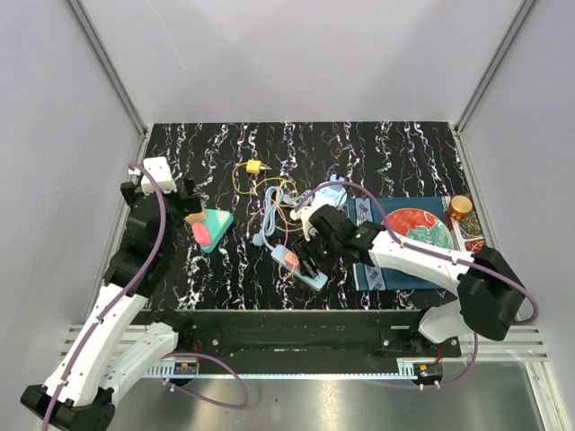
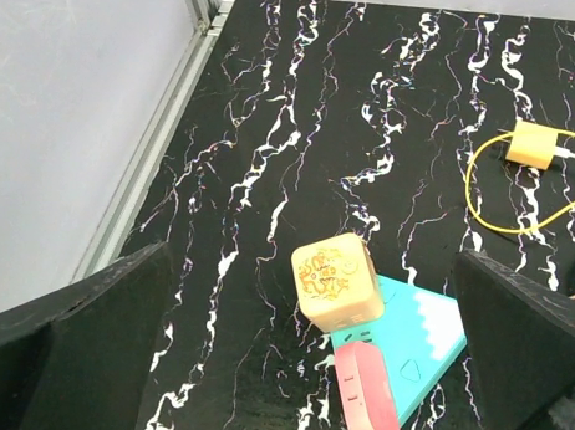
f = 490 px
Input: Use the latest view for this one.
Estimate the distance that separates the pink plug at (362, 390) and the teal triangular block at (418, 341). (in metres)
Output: Around 0.079 meters.
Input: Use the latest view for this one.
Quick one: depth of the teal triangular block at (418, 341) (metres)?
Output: Around 0.378 meters.
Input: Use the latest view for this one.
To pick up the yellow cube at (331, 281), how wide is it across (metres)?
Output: Around 0.059 meters.
